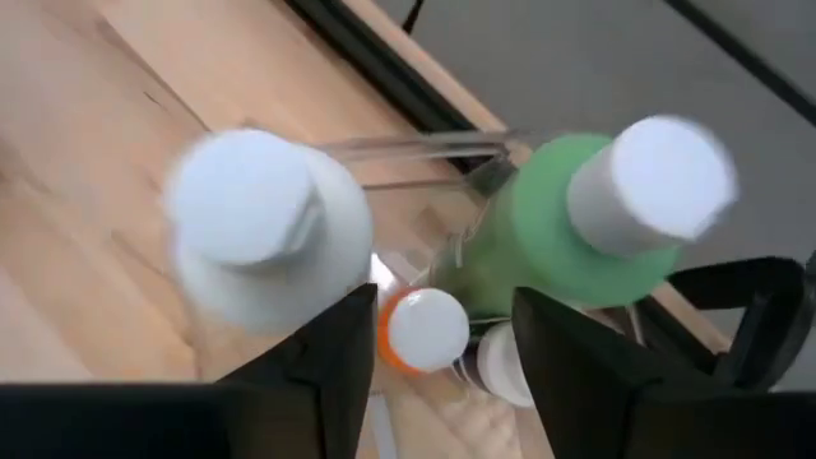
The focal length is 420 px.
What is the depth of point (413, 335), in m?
0.139
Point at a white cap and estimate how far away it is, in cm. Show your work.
Position in the image: (653, 189)
Opposite edges: (612, 142), (692, 240)
Size in the image = sqrt((692 - 612)^2 + (240 - 142)^2) = 127 px
Real size ≈ 2.6 cm
Depth = focal length * real size / size in the image = 420 * 2.6 / 127 = 8.6 cm
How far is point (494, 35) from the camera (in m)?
1.356
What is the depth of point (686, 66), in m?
1.383
